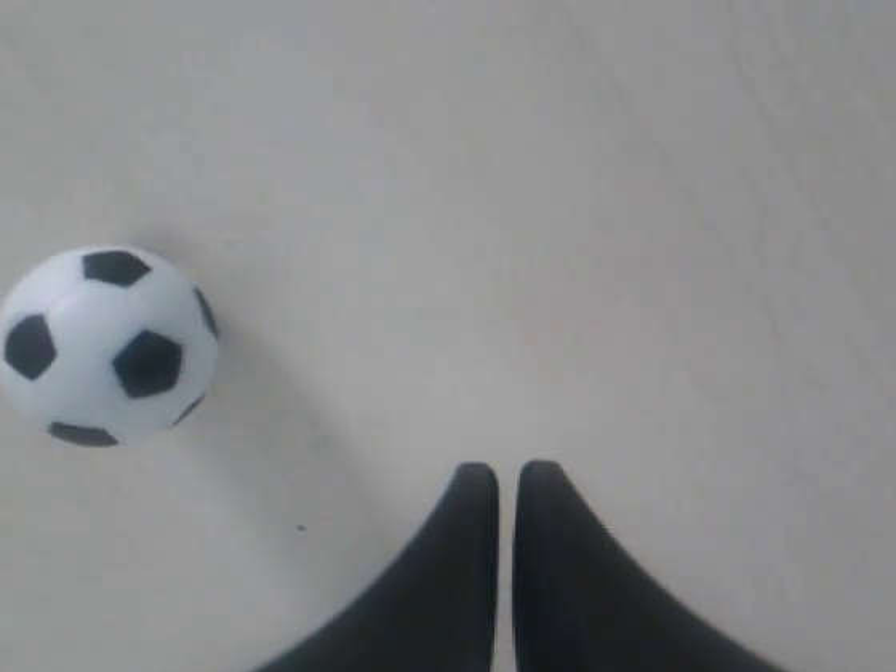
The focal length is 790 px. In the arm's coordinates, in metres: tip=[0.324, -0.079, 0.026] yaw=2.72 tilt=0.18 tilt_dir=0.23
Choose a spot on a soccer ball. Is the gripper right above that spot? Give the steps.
Soccer ball: at (112, 348)
Spot straight below the gripper: (546, 417)
Gap right in the picture ~ -0.066 m
Gap up in the picture ~ 0.026 m
Picture right, in the arm's axes = (cos(yaw), sin(yaw)) = (cos(2.72), sin(2.72)) = (-0.912, 0.409)
Picture up, in the arm's axes = (-sin(yaw), cos(yaw)) = (-0.409, -0.912)
Move = gap right * picture right + gap up * picture up = -0.066 * (-0.912, 0.409) + 0.026 * (-0.409, -0.912) = (0.050, -0.051) m
Target = tip + move = (0.324, -0.079) + (0.050, -0.051) = (0.374, -0.130) m
Length of the move = sqrt(0.050**2 + (-0.051)**2) = 0.071 m
Lined up (within 0.02 m)? 0.071 >= 0.02, so no
